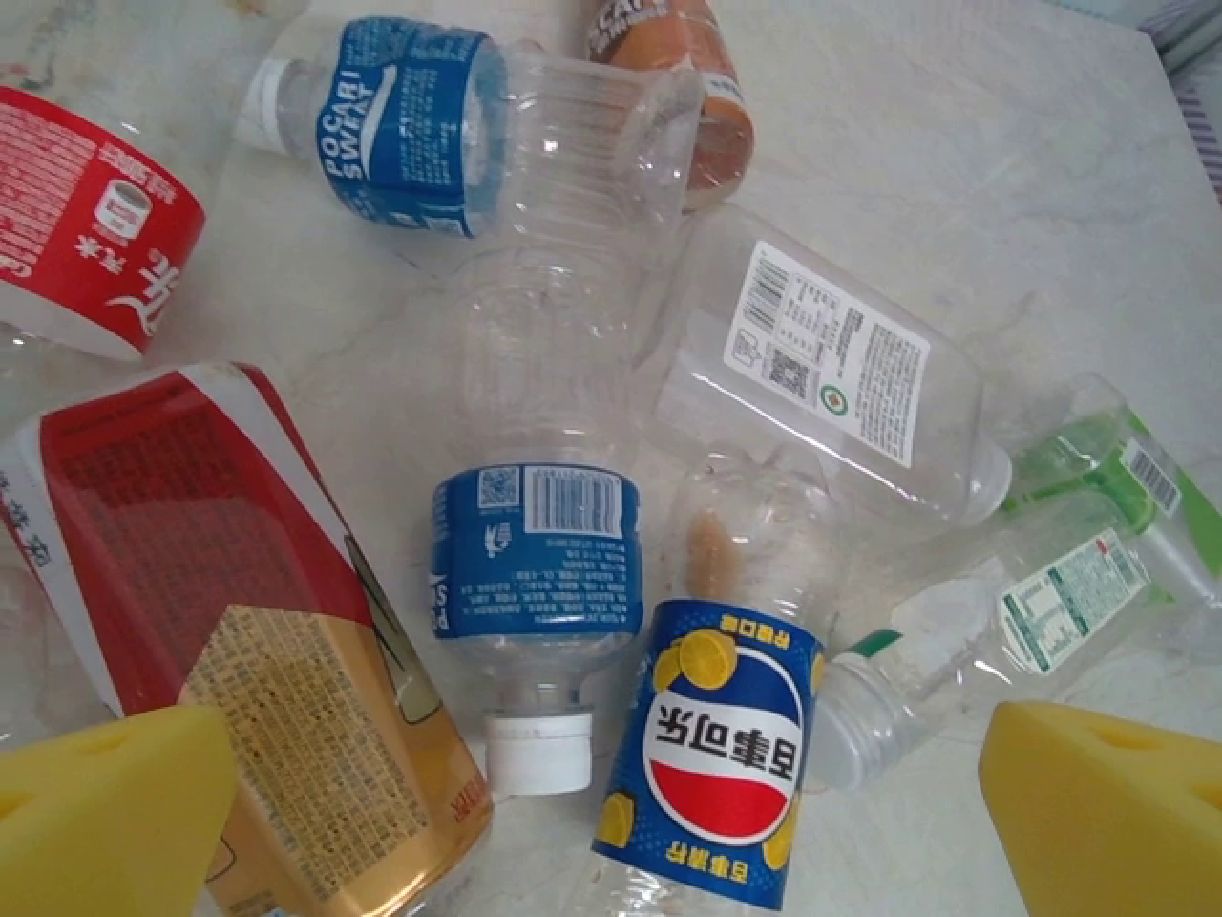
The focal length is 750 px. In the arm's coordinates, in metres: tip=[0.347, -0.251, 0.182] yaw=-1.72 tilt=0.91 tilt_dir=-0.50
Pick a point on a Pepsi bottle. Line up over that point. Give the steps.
Pepsi bottle: at (716, 767)
Going straight down, the gripper lands at: (435, 751)
Offset right in the image ≈ 0.078 m
Offset up in the image ≈ -0.005 m
Image right, in the arm's axes = (cos(yaw), sin(yaw)) = (cos(-1.72), sin(-1.72)) = (-0.149, -0.989)
Image up, in the arm's axes = (-sin(yaw), cos(yaw)) = (0.989, -0.149)
Move = offset right × image right + offset up × image up = 0.078 × (-0.149, -0.989) + (-0.005) × (0.989, -0.149) = (-0.017, -0.076) m
Target = tip + move = (0.347, -0.251) + (-0.017, -0.076) = (0.330, -0.327) m
Length of the move = √((-0.017)² + (-0.076)²) = 0.078 m
Already lined up (within 0.02 m)? 0.078 ≥ 0.02, so no
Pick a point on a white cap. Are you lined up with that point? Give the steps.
White cap: at (541, 755)
Going straight down, the gripper lands at: (435, 751)
Offset right in the image ≈ 0.032 m
Offset up in the image ≈ -0.001 m
Image right, in the arm's axes = (cos(yaw), sin(yaw)) = (cos(-1.72), sin(-1.72)) = (-0.149, -0.989)
Image up, in the arm's axes = (-sin(yaw), cos(yaw)) = (0.989, -0.149)
Move = offset right × image right + offset up × image up = 0.032 × (-0.149, -0.989) + (-0.001) × (0.989, -0.149) = (-0.006, -0.031) m
Target = tip + move = (0.347, -0.251) + (-0.006, -0.031) = (0.341, -0.282) m
Length of the move = √((-0.006)² + (-0.031)²) = 0.032 m
Lined up (within 0.02 m)? 0.032 ≥ 0.02, so no
